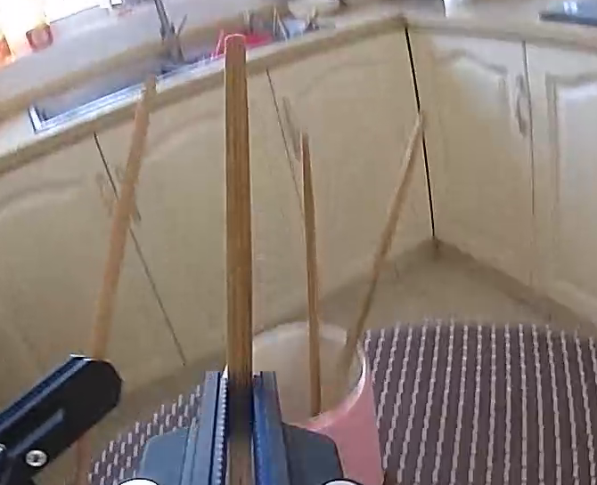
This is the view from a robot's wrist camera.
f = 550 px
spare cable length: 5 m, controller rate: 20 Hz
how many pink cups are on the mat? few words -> Just one
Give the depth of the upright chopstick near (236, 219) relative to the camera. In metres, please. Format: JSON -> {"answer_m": 0.13}
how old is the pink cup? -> Can't tell its age from the photo.
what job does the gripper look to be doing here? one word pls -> Sorting
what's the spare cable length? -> The spare cable is 5 m long.
